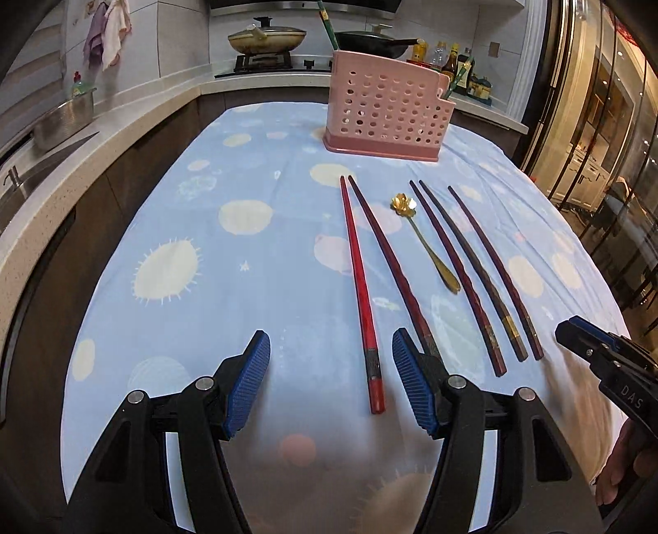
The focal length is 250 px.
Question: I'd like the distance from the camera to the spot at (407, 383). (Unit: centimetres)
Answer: It's roughly 10 cm from the lens.

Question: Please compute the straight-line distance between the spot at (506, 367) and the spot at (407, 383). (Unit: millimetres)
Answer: ~109 mm

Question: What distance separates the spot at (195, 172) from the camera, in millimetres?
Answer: 268 mm, roughly.

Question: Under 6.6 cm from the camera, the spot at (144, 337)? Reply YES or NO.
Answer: NO.

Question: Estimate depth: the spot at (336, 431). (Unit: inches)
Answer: The depth is 5 in.

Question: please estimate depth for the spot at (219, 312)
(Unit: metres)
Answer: The depth is 0.15 m.

